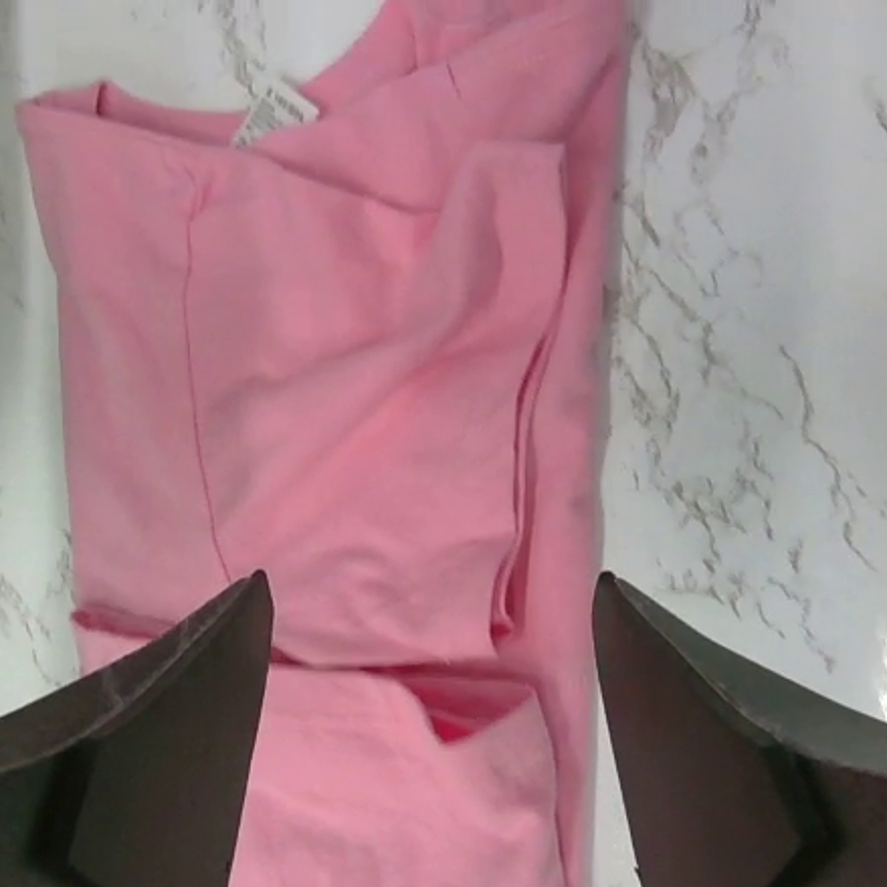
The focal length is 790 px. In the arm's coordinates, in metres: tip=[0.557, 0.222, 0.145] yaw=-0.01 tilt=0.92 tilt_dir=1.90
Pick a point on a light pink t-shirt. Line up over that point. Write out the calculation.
Light pink t-shirt: at (330, 324)
Spot straight below the gripper: (583, 544)
Gap right in the picture ≈ -0.098 m
Gap up in the picture ≈ 0.081 m
Picture right, in the arm's axes = (cos(yaw), sin(yaw)) = (cos(-0.01), sin(-0.01)) = (1.000, -0.010)
Picture up, in the arm's axes = (-sin(yaw), cos(yaw)) = (0.010, 1.000)
Move = gap right × picture right + gap up × picture up = -0.098 × (1.000, -0.010) + 0.081 × (0.010, 1.000) = (-0.097, 0.082) m
Goal = tip + move = (0.557, 0.222) + (-0.097, 0.082) = (0.460, 0.304) m
Distance to move = √((-0.097)² + 0.082²) = 0.127 m
Lined up before moving (within 0.02 m)? 0.127 ≥ 0.02, so no
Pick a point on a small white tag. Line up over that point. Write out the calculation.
Small white tag: at (279, 106)
Spot straight below the gripper: (583, 544)
Gap right in the picture ≈ -0.119 m
Gap up in the picture ≈ 0.167 m
Picture right, in the arm's axes = (cos(yaw), sin(yaw)) = (cos(-0.01), sin(-0.01)) = (1.000, -0.010)
Picture up, in the arm's axes = (-sin(yaw), cos(yaw)) = (0.010, 1.000)
Move = gap right × picture right + gap up × picture up = -0.119 × (1.000, -0.010) + 0.167 × (0.010, 1.000) = (-0.117, 0.168) m
Goal = tip + move = (0.557, 0.222) + (-0.117, 0.168) = (0.440, 0.390) m
Distance to move = √((-0.117)² + 0.168²) = 0.205 m
Lined up before moving (within 0.02 m)? 0.205 ≥ 0.02, so no
